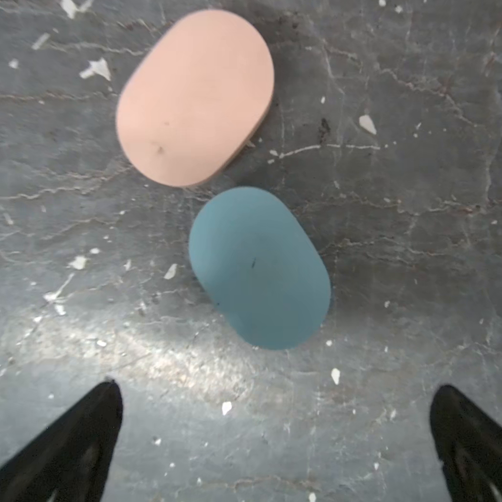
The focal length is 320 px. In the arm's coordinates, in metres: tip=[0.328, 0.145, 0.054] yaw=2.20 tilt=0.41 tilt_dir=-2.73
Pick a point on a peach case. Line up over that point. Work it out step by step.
Peach case: pixel (194, 97)
Where the gripper would land: (273, 333)
Gap right in the picture ~ -0.029 m
Gap up in the picture ~ 0.086 m
Picture right, in the arm's axes = (cos(yaw), sin(yaw)) = (cos(2.20), sin(2.20)) = (-0.589, 0.808)
Picture up, in the arm's axes = (-sin(yaw), cos(yaw)) = (-0.808, -0.589)
Move = gap right * picture right + gap up * picture up = -0.029 * (-0.589, 0.808) + 0.086 * (-0.808, -0.589) = (-0.052, -0.074) m
New position = tip + move = (0.328, 0.145) + (-0.052, -0.074) = (0.276, 0.071) m
Length of the move = sqrt((-0.052)**2 + (-0.074)**2) = 0.090 m
Lined up before moving (within 0.02 m)? 0.090 >= 0.02, so no
